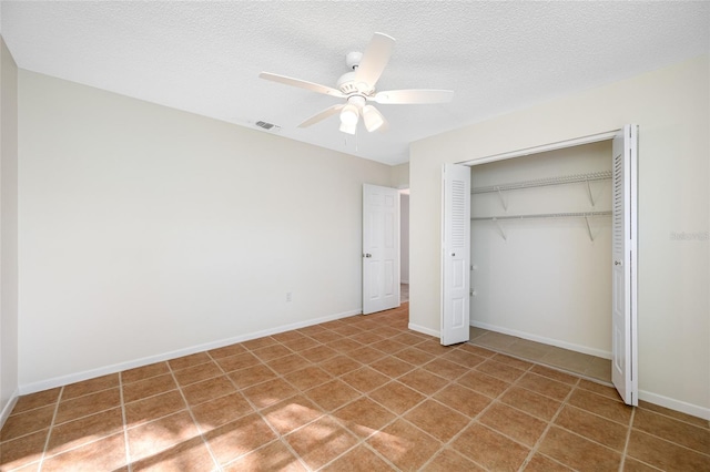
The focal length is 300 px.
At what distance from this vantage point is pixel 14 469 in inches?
67.3

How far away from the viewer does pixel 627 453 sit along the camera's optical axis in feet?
6.02

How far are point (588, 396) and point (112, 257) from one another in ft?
14.6

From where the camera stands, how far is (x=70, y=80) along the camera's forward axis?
2.64 metres

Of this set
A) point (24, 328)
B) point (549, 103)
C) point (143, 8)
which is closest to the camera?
point (143, 8)

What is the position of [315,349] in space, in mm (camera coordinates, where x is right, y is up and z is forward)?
(-464, -1341, 3492)

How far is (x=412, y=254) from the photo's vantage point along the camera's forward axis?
4.30 m

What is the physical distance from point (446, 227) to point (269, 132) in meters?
2.60

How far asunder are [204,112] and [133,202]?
1.22 metres

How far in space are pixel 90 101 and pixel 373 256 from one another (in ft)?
12.9

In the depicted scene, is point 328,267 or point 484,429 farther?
point 328,267

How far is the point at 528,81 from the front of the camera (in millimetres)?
2594

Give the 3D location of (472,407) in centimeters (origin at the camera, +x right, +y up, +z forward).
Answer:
(92, -135, 233)

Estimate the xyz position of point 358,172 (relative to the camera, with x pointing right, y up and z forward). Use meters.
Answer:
(0.07, 1.08, 5.03)

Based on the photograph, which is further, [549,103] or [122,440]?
[549,103]

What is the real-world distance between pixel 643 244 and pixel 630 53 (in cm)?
148

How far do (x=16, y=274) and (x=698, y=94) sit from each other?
5.51m

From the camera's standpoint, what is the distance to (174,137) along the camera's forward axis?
10.5 feet

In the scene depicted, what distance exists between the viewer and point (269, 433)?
2.02 metres

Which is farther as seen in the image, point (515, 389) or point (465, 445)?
point (515, 389)

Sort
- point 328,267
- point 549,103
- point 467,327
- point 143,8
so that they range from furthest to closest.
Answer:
point 328,267 → point 467,327 → point 549,103 → point 143,8

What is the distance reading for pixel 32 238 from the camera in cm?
250

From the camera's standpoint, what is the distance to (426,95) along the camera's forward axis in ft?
6.64
